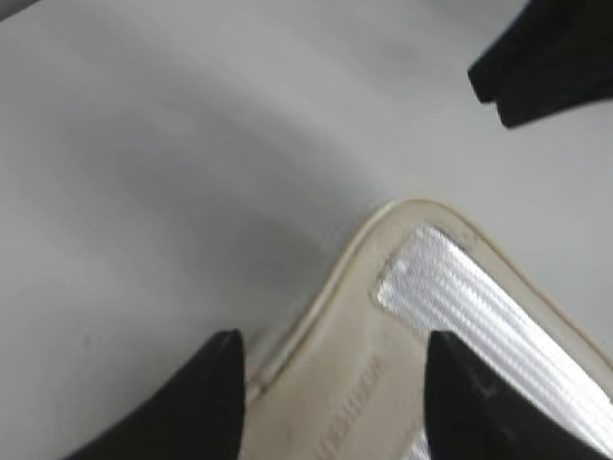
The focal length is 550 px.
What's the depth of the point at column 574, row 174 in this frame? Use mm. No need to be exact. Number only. 475
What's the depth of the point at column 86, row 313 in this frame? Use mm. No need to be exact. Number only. 321
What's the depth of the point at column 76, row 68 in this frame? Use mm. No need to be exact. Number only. 406
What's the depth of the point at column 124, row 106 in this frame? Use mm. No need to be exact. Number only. 399
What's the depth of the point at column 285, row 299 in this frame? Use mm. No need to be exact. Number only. 352
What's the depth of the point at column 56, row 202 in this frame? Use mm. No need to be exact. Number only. 351
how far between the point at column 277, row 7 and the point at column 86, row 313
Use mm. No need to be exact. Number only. 316
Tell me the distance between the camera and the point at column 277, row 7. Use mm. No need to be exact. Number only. 491
